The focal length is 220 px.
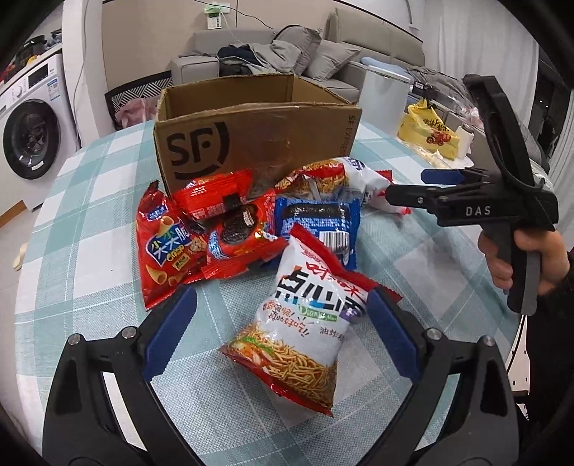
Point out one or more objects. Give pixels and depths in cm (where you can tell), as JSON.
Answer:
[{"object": "blue pack", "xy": [316, 222], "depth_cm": 20.8}, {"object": "white noodle bag", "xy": [337, 179], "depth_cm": 21.6}, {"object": "washing machine", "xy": [32, 136]}, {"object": "red Oreo pack", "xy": [244, 237], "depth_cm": 19.0}, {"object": "open cardboard SF box", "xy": [251, 140], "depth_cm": 22.4}, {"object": "red crisp bag", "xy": [165, 247], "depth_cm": 18.1}]

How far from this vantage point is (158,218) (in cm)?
17.8

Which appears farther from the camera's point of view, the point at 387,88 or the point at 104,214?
the point at 387,88

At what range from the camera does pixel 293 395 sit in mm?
121

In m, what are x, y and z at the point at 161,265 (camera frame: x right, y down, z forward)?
(-0.109, 0.036, 0.180)

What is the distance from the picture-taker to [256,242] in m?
0.18

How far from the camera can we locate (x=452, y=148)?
30.43 inches

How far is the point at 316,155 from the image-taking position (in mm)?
284

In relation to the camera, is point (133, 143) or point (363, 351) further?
point (133, 143)

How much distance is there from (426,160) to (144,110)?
215.0 centimetres

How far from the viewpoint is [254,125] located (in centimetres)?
21.1

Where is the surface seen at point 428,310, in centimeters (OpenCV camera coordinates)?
(17.1, 9.8, 20.1)

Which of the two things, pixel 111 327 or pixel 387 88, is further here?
pixel 387 88

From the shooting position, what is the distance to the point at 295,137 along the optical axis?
0.24 metres

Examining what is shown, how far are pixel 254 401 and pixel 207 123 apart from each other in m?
0.26

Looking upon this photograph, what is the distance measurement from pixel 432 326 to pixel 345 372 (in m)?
0.12

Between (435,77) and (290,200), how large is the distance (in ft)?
10.58

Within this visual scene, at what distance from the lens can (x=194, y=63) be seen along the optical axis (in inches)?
39.08
